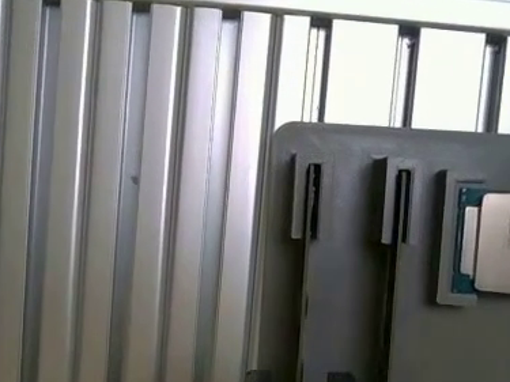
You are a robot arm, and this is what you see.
Measured from the camera, the grey fixture seen at (x=502, y=364) is 9.2 inches away.
The estimated depth of the slatted table seen at (x=67, y=242) from the camera is 9.5 inches.
Relative to the camera, the spot at pixel (x=17, y=321) sits at a depth of 9.5 inches.
The slatted table seen at (x=67, y=242) and the grey fixture seen at (x=502, y=364) sit about 8.0 inches from each other.
